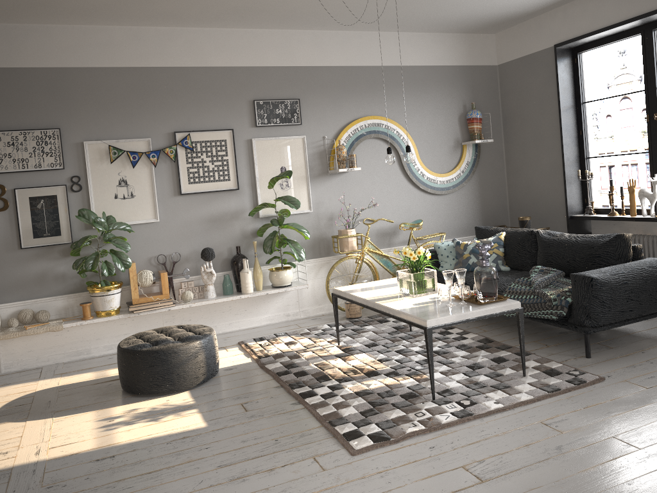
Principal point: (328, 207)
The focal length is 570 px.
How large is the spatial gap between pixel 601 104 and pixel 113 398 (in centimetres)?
4501

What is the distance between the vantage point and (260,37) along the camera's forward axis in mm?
5776

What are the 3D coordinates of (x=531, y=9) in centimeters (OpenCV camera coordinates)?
(213, -208, 595)

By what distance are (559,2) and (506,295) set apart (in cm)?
319

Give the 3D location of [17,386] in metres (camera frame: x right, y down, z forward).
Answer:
(-2.47, 1.41, 4.50)

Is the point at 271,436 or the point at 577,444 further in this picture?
the point at 271,436

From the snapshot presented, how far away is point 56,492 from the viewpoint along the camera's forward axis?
9.06ft

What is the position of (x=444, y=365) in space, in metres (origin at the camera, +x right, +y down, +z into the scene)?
(0.82, 1.12, 4.03)

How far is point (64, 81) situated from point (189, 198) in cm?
151

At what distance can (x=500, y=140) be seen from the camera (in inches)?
274

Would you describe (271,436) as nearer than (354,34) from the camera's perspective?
Yes

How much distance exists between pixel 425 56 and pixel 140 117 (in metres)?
3.25

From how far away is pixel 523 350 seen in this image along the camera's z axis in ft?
12.0

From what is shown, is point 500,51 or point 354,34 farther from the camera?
point 500,51

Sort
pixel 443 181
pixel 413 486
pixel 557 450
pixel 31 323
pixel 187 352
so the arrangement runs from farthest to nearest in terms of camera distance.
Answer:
1. pixel 443 181
2. pixel 31 323
3. pixel 187 352
4. pixel 557 450
5. pixel 413 486

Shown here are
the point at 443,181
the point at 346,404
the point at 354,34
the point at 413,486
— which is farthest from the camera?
the point at 443,181

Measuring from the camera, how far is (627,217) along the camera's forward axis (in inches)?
215

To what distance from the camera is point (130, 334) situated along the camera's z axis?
5305 millimetres

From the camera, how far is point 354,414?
3.31 metres

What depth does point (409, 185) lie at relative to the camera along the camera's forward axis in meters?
6.46

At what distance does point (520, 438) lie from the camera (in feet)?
9.44

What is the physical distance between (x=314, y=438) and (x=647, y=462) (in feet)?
5.29

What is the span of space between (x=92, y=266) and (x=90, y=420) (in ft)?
4.95
